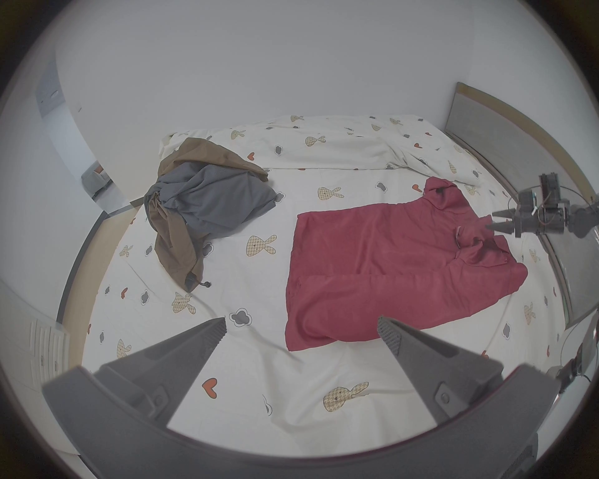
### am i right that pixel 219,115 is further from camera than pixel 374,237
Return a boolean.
true

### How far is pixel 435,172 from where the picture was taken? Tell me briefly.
Looks like 48.1 cm.

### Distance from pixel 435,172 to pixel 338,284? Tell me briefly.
approx 59.5 cm

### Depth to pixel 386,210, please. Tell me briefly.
40.5 cm, roughly.

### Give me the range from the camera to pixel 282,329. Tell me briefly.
28.6 cm from the camera.

